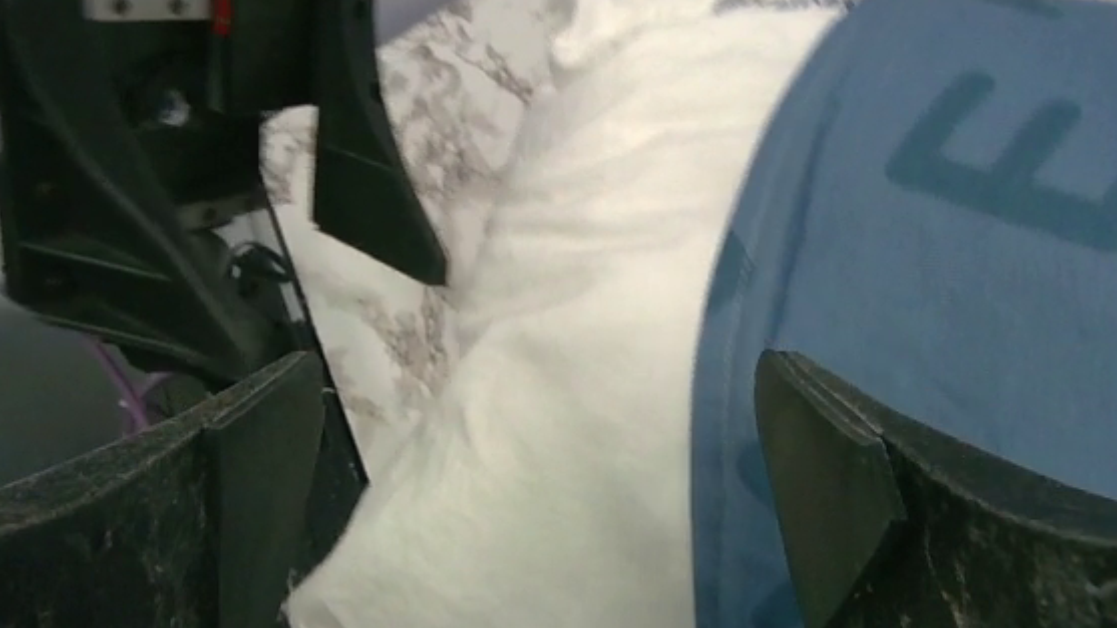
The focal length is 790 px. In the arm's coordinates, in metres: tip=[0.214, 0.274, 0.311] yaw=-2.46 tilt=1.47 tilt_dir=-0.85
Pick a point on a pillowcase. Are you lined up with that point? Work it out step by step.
Pillowcase: at (993, 241)
Where the gripper would land, going straight down: (633, 478)
Error right in the image ≈ 0.095 m
Error up in the image ≈ 0.038 m
Image right, in the arm's axes = (cos(yaw), sin(yaw)) = (cos(-2.46), sin(-2.46)) = (-0.777, -0.630)
Image up, in the arm's axes = (-sin(yaw), cos(yaw)) = (0.630, -0.777)
Move = error right × image right + error up × image up = 0.095 × (-0.777, -0.630) + 0.038 × (0.630, -0.777) = (-0.050, -0.089) m
New position = tip + move = (0.214, 0.274) + (-0.050, -0.089) = (0.164, 0.185) m
Distance to move = √((-0.050)² + (-0.089)²) = 0.102 m
Lined up (within 0.02 m)? 0.102 ≥ 0.02, so no
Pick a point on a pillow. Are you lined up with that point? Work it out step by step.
Pillow: at (572, 402)
Where the gripper would land, going straight down: (633, 478)
Error right in the image ≈ -0.016 m
Error up in the image ≈ 0.023 m
Image right, in the arm's axes = (cos(yaw), sin(yaw)) = (cos(-2.46), sin(-2.46)) = (-0.777, -0.630)
Image up, in the arm's axes = (-sin(yaw), cos(yaw)) = (0.630, -0.777)
Move = error right × image right + error up × image up = -0.016 × (-0.777, -0.630) + 0.023 × (0.630, -0.777) = (0.027, -0.008) m
New position = tip + move = (0.214, 0.274) + (0.027, -0.008) = (0.241, 0.266) m
Distance to move = √(0.027² + (-0.008)²) = 0.028 m
Lined up (within 0.02 m)? 0.028 ≥ 0.02, so no
